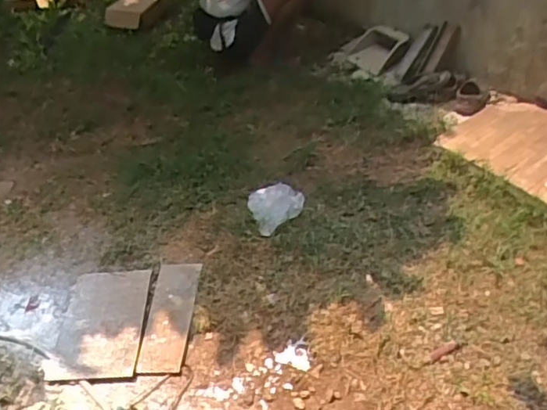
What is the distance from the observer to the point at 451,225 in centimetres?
180.4

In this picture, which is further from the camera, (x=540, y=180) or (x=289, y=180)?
(x=289, y=180)

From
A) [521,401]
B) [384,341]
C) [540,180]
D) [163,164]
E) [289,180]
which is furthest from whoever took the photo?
[163,164]

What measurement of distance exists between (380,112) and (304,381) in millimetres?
1119

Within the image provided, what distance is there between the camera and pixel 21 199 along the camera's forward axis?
7.619ft

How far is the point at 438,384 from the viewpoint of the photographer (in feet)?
4.815

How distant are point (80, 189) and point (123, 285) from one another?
0.521m

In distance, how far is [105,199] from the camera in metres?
2.171

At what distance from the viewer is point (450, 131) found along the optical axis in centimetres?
198.0

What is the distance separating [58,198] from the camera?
2.149 m

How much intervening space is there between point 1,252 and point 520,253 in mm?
1756

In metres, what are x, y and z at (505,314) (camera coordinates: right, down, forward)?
(0.649, 0.306, 1.598)

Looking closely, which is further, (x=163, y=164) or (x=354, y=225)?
(x=163, y=164)

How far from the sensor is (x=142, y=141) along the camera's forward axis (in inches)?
97.58

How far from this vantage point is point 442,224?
5.958 ft

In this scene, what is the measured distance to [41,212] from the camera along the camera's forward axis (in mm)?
2146

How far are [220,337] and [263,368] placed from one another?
16.1 centimetres

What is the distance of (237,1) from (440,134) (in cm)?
103.3

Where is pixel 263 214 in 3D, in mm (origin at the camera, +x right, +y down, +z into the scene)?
(-34, 33, 1899)

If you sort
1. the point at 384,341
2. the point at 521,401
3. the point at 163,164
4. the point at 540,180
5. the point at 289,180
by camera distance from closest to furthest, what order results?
the point at 521,401, the point at 384,341, the point at 540,180, the point at 289,180, the point at 163,164

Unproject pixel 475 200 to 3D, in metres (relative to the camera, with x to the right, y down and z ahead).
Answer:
(0.647, -0.014, 1.829)

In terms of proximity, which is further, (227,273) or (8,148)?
(8,148)

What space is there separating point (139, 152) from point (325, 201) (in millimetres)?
908
